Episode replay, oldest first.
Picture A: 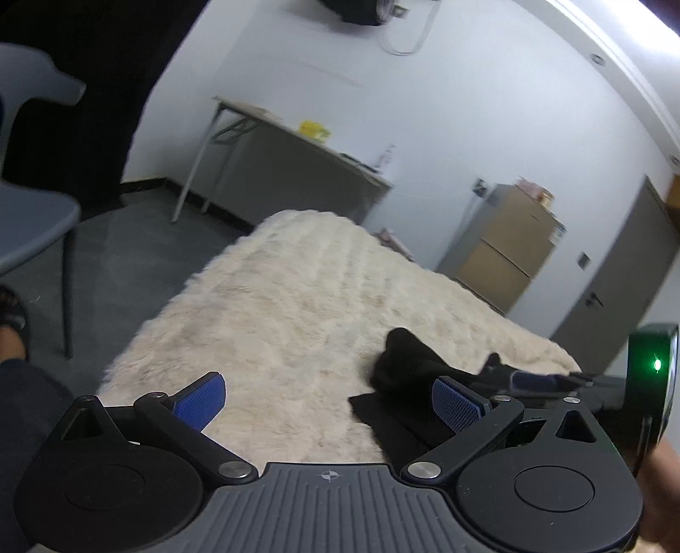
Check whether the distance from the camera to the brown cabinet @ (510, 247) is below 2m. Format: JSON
{"result": true}

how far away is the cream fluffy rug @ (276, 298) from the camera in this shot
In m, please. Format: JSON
{"result_m": 0.46}

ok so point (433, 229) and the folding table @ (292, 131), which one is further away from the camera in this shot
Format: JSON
{"result": "point (433, 229)"}

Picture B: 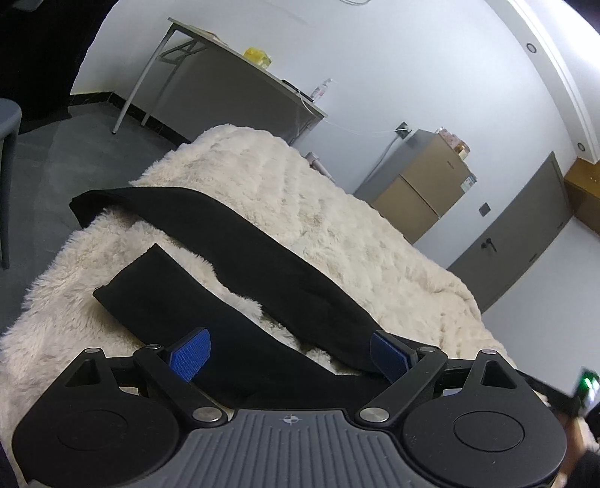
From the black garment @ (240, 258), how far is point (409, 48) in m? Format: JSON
{"result_m": 1.86}

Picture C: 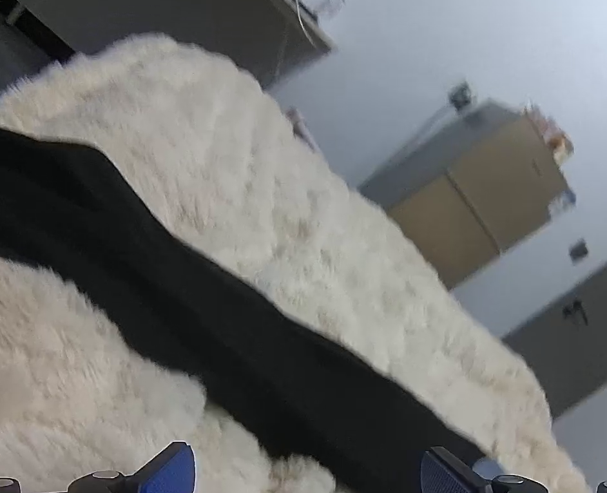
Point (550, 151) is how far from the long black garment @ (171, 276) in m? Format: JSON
{"result_m": 1.49}

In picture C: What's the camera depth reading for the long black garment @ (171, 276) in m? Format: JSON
{"result_m": 0.25}

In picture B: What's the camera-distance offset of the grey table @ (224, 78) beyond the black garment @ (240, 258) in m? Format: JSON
{"result_m": 1.11}

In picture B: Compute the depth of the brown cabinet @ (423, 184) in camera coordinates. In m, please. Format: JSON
{"result_m": 1.37}

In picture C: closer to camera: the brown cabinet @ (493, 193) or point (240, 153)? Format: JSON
{"result": "point (240, 153)"}

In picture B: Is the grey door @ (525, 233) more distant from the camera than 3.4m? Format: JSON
{"result": false}

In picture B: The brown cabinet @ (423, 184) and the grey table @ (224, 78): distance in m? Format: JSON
{"result_m": 1.33}

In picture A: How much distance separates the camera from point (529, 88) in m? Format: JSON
{"result_m": 1.33}

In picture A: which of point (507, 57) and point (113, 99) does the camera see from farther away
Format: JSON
{"result": "point (507, 57)"}

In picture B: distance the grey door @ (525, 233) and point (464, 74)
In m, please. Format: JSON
{"result_m": 1.47}

